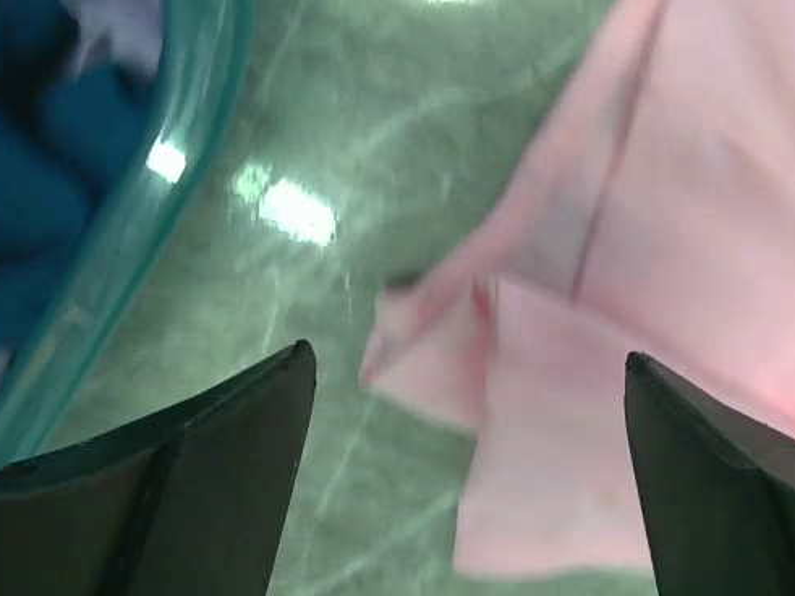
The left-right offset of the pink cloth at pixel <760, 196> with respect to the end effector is 104 millimeters to the right.
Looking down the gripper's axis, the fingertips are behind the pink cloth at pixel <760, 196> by 97 millimeters.
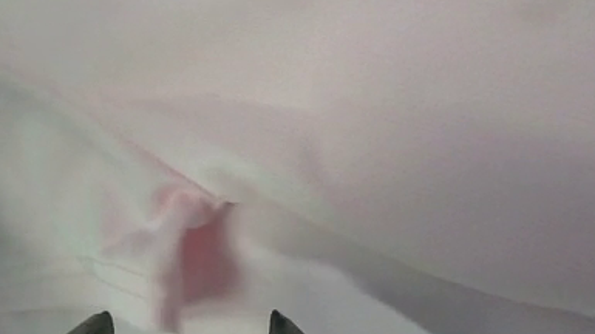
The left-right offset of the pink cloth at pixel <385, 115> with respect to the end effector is 43 millimeters to the right.
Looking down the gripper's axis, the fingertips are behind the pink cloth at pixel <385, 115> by 27 millimeters.
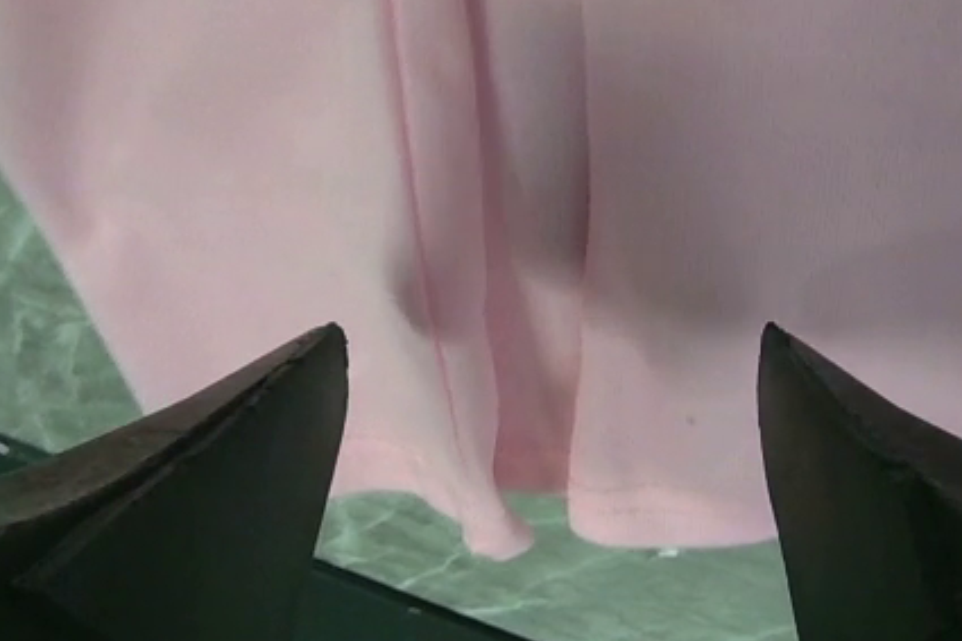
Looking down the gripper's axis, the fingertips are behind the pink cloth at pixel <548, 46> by 33 millimeters.
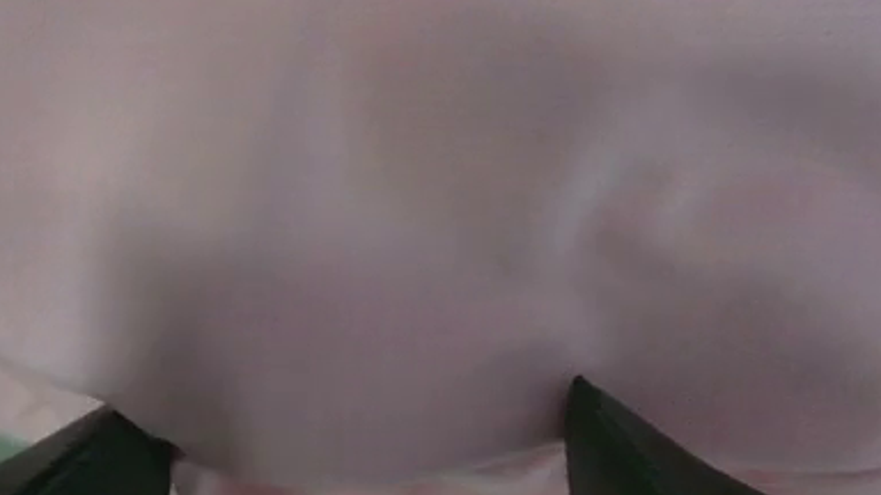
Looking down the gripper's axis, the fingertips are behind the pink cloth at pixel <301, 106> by 7 millimeters.
